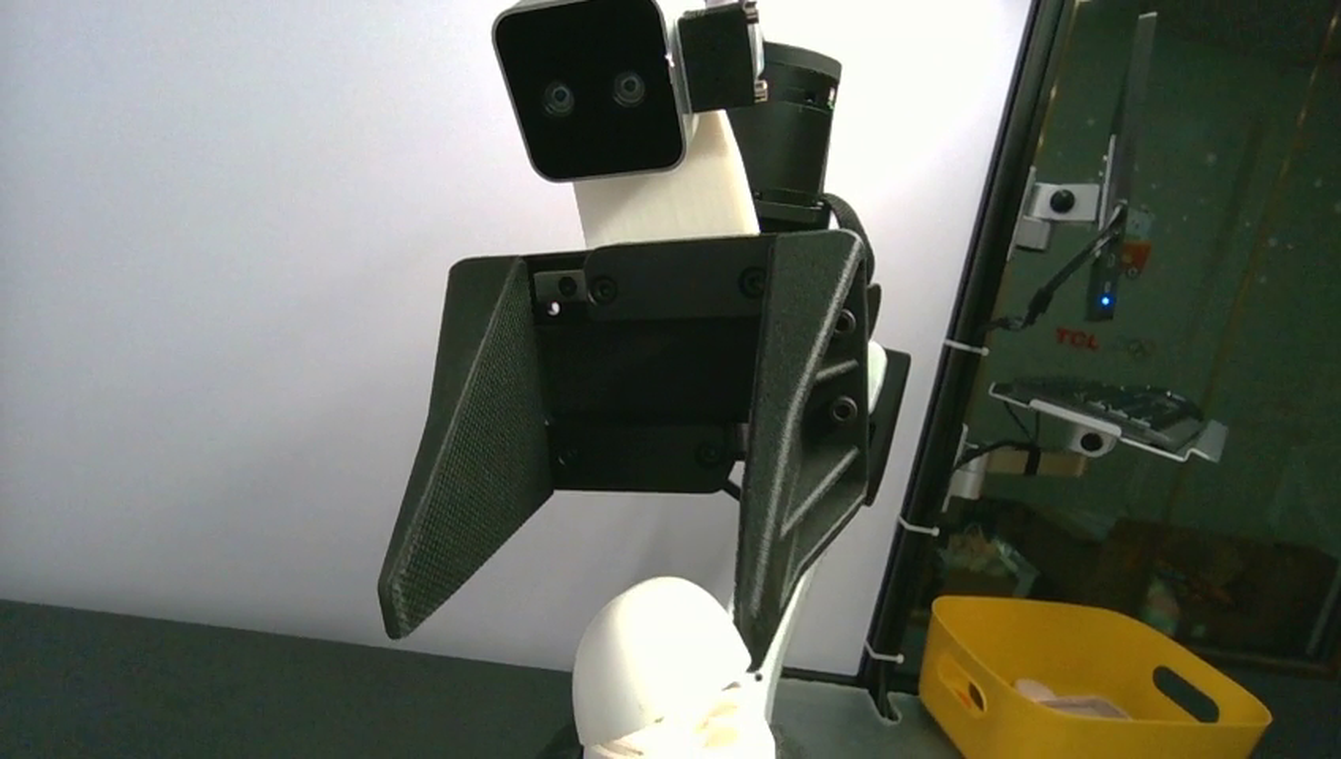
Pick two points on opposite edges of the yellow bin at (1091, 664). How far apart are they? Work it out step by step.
True span ≈ 33.0 cm
Edge pixels: (921, 677), (1227, 677)
Apparent span = 1227 − 921 = 306 px
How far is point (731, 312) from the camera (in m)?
0.176
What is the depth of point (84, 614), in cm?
68.5
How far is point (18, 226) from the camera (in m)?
0.650
